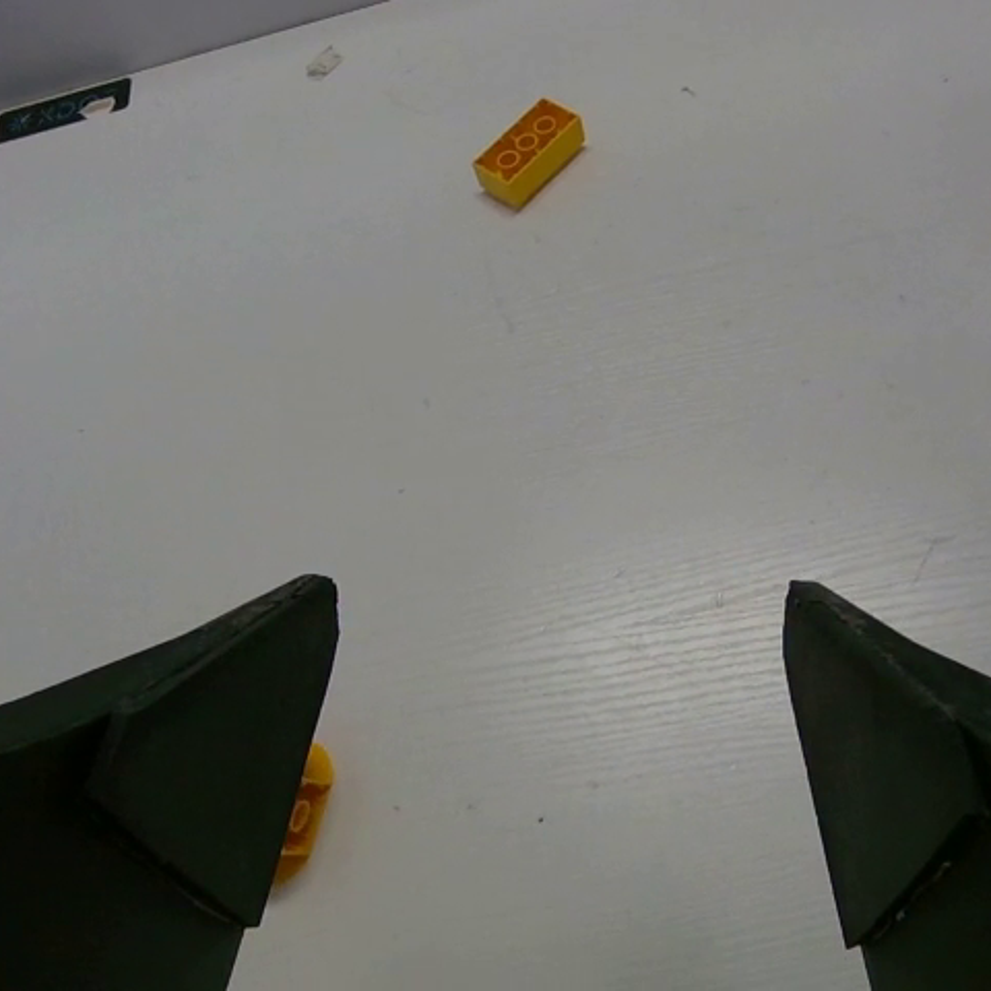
claw tip to the orange lego at (x=544, y=143) distance:
0.411 metres
